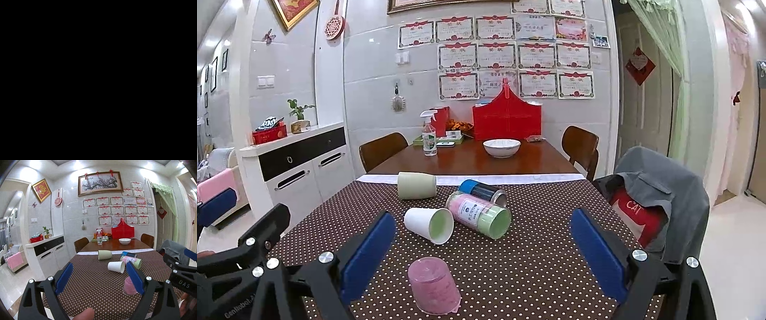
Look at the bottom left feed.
Query: Does a 100 mm opening suffice to grasp the green cup at [105, 255] across its width? Write 1 for yes and 0 for no.
Result: 1
Query: Give an estimate of the overall length of the green cup at [105, 255]. Answer in millimetres.
Result: 112 mm
Query: Tell me how far into the scene the green cup at [105, 255] sits, measured from the camera. Answer in millimetres.
Result: 586 mm
Query: Compare the depth of the white paper cup at [116, 266] and the pink cup at [128, 286]; which is closer to the camera?
Result: the pink cup
